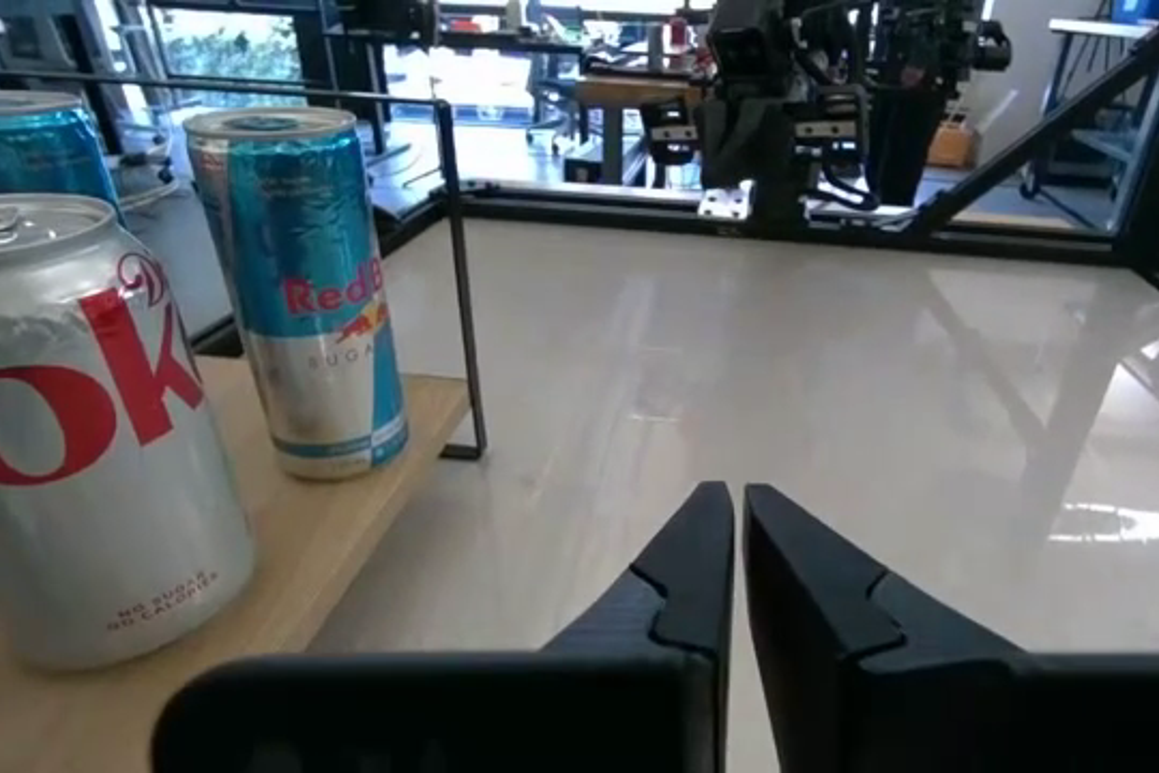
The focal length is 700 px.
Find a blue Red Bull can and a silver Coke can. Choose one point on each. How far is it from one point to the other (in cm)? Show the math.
Blue Red Bull can: at (314, 290), depth ≈ 24.1 cm
Silver Coke can: at (86, 419), depth ≈ 16.5 cm
Offset across the image ≈ 4.5 cm
Depth offset = 24.1 − 16.5 = 7.6 cm
Total distance = √(offset across the image² + depth offset²) = √(4.5² + 7.6²) = 8.8 cm
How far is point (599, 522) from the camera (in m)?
0.336
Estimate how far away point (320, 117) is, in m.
0.240
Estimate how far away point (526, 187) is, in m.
0.830
